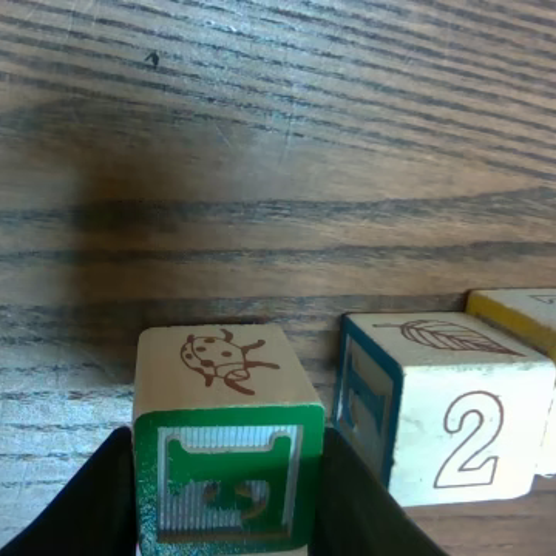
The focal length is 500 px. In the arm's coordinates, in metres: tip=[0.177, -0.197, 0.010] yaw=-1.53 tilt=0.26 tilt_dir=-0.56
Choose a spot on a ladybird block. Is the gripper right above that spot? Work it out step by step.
Ladybird block: at (227, 406)
Spot straight below the gripper: (212, 456)
Offset right in the picture ≈ 0.001 m
Offset up in the picture ≈ 0.018 m
Picture right, in the arm's axes = (cos(yaw), sin(yaw)) = (cos(-1.53), sin(-1.53)) = (0.041, -0.999)
Picture up, in the arm's axes = (-sin(yaw), cos(yaw)) = (0.999, 0.041)
Move = offset right × picture right + offset up × picture up = 0.001 × (0.041, -0.999) + 0.018 × (0.999, 0.041) = (0.018, 0.000) m
Target = tip + move = (0.177, -0.197) + (0.018, 0.000) = (0.195, -0.197) m
Length of the move = √(0.018² + 0.000²) = 0.018 m
Lined up (within 0.02 m)? 0.018 < 0.02, so yes
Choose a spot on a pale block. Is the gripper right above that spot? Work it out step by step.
Pale block: at (444, 385)
Spot straight below the gripper: (212, 456)
Offset right in the picture ≈ 0.040 m
Offset up in the picture ≈ 0.016 m
Picture right, in the arm's axes = (cos(yaw), sin(yaw)) = (cos(-1.53), sin(-1.53)) = (0.041, -0.999)
Picture up, in the arm's axes = (-sin(yaw), cos(yaw)) = (0.999, 0.041)
Move = offset right × picture right + offset up × picture up = 0.040 × (0.041, -0.999) + 0.016 × (0.999, 0.041) = (0.018, -0.039) m
Target = tip + move = (0.177, -0.197) + (0.018, -0.039) = (0.195, -0.236) m
Length of the move = √(0.018² + (-0.039)²) = 0.043 m
Lined up (within 0.02 m)? 0.043 ≥ 0.02, so no
